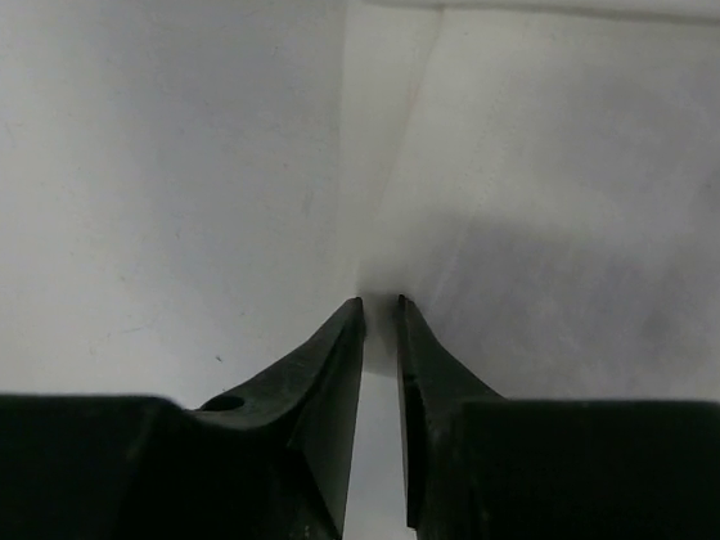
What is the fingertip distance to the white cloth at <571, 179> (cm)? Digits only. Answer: 6.5
